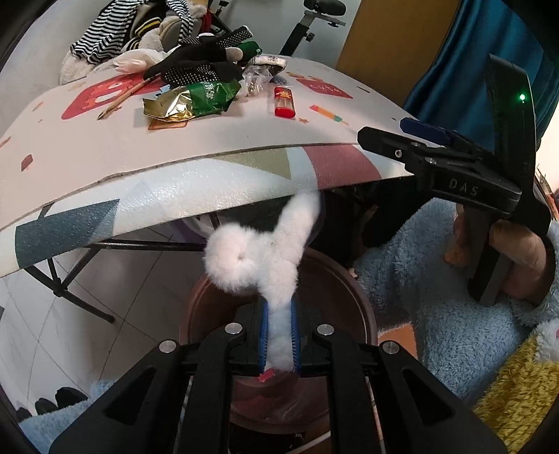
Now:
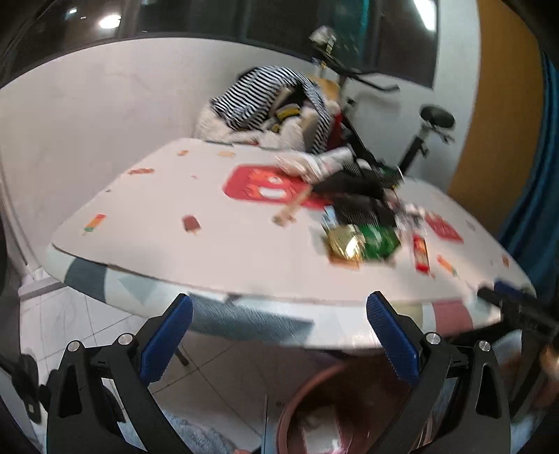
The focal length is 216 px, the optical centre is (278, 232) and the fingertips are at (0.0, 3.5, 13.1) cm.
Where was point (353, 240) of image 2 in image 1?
[176, 99]
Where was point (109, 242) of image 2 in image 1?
out of view
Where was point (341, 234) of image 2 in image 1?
[164, 98]
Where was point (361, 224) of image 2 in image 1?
[192, 83]
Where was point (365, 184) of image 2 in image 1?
[201, 47]
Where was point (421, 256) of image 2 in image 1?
[283, 102]
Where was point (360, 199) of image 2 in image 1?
[195, 62]
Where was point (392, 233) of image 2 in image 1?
[234, 83]
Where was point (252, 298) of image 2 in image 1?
[60, 200]
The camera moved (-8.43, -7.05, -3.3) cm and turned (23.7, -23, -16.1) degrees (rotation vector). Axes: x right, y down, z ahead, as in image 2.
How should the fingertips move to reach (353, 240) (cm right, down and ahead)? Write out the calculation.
Match in image 1: (176, 99)
Lens distortion: too large to triangulate
Estimated depth: about 25.4 cm
Right of the camera: about 9.3 cm
Down from the camera: about 1.0 cm
Offset = (right, down, depth) - fingertips = (9.3, 1.0, 25.4) - (0.0, 3.5, 13.1) = (9.3, -2.5, 12.3) cm
Between the fingers? no
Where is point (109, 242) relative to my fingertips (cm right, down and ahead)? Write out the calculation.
Match in image 1: out of view, so can't triangulate
Estimated depth: about 21.7 cm
Right of the camera: about -22.1 cm
Down from the camera: about 1.3 cm
Offset = (right, down, depth) - fingertips = (-22.1, 1.3, 21.7) - (0.0, 3.5, 13.1) = (-22.1, -2.2, 8.6) cm
Between the fingers? no
